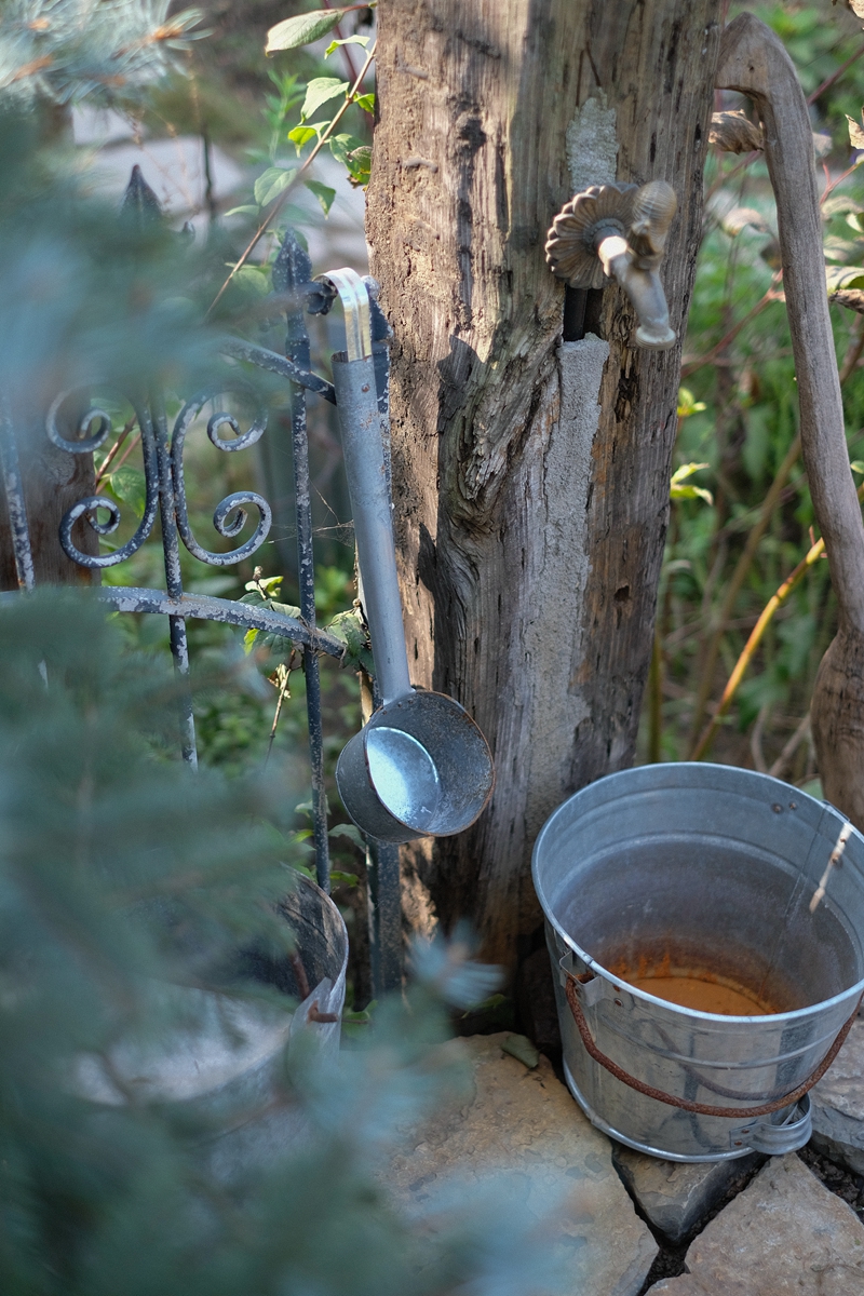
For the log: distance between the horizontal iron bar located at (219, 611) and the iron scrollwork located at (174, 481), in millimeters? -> 107 millimetres
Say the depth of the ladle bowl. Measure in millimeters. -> 1101 millimetres
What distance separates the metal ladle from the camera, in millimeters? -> 1096 millimetres
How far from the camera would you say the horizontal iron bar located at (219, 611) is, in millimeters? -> 1030 millimetres
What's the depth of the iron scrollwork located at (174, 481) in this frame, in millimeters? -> 999 millimetres
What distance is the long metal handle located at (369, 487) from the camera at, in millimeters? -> 1003 millimetres
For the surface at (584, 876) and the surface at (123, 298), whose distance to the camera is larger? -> The surface at (584, 876)
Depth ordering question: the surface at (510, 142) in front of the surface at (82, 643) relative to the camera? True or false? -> False
